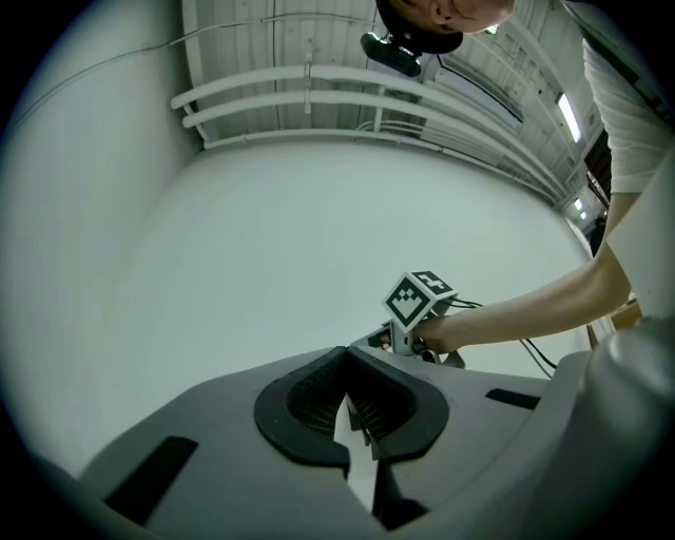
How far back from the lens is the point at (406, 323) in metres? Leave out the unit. 0.207
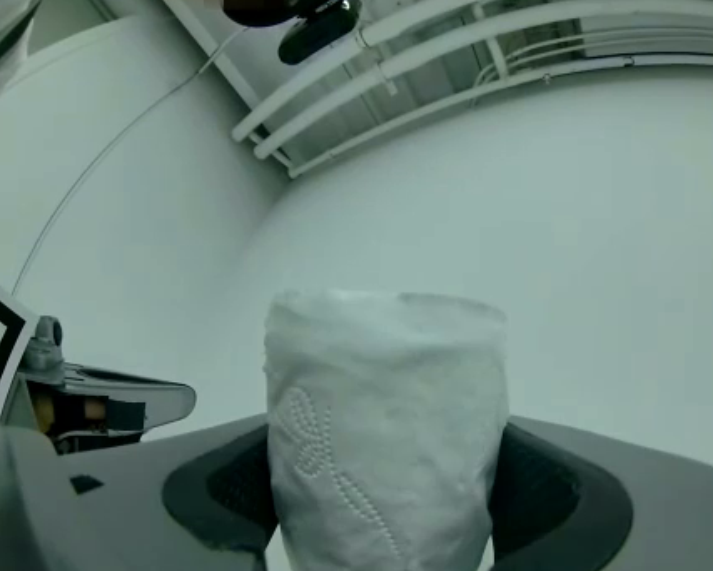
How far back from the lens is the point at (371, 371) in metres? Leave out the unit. 0.076
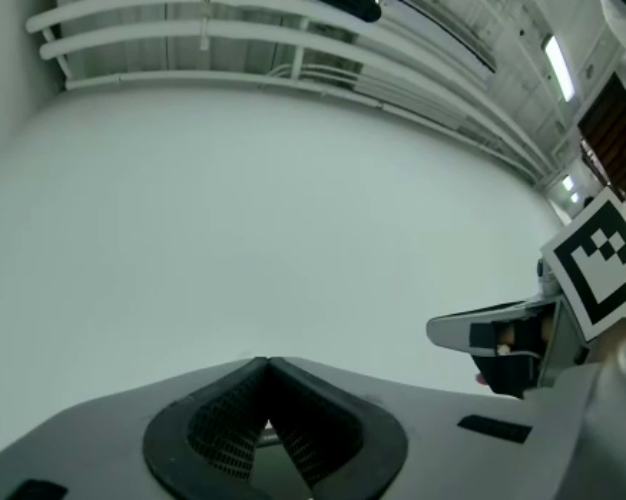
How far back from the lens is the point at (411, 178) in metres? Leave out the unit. 1.262
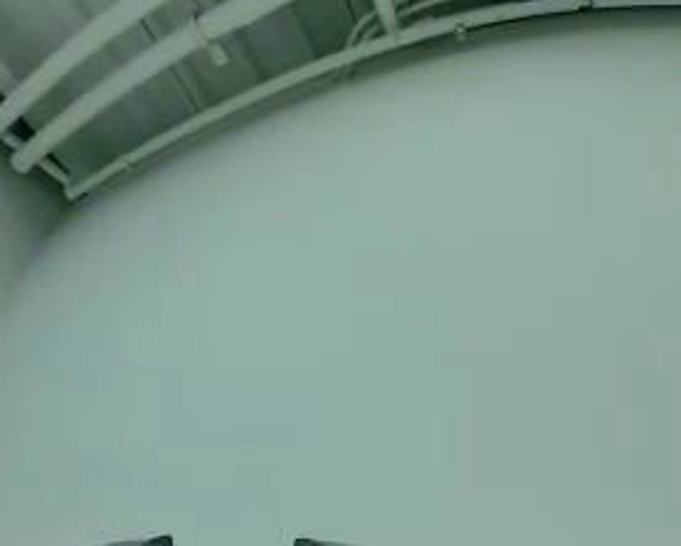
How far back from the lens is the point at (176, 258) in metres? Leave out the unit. 0.793
